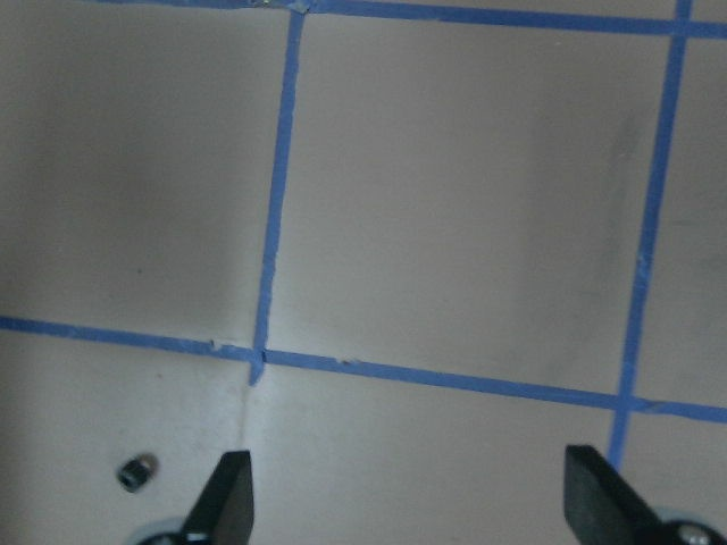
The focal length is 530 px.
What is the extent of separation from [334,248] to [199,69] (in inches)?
6.06

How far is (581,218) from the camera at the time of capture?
1.123 ft

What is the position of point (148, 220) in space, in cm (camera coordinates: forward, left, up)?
(37.3, 15.3, 3.7)

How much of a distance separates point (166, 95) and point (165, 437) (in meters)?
0.24

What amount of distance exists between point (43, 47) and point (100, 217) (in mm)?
128

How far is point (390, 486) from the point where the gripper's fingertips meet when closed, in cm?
22.4

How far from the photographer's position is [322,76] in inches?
13.96

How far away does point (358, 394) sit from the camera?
36.4 cm

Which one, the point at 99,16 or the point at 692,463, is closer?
the point at 692,463

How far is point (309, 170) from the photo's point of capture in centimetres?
35.9

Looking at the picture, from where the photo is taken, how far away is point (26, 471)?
393mm

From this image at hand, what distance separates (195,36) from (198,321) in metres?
0.20

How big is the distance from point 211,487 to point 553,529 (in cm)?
30.7

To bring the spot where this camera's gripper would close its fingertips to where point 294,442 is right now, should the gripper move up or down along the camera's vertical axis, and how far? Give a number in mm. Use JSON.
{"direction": "down", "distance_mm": 61}

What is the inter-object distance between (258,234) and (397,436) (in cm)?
16.9

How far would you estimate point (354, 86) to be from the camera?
35.3 cm

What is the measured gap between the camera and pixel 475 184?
1.142 ft

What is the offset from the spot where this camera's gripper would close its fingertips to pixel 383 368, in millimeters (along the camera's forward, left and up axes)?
(201, 0, -8)

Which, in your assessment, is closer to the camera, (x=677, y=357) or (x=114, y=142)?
(x=677, y=357)

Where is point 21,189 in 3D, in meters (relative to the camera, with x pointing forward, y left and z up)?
(0.382, 0.250, 0.061)

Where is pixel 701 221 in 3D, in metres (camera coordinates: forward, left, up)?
(0.335, -0.213, 0.032)

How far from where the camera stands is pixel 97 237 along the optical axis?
0.38m

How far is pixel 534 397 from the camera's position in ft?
1.15

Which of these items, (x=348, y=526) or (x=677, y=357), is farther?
(x=348, y=526)

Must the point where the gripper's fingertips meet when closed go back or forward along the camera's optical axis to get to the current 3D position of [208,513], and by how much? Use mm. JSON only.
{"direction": "back", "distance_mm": 46}
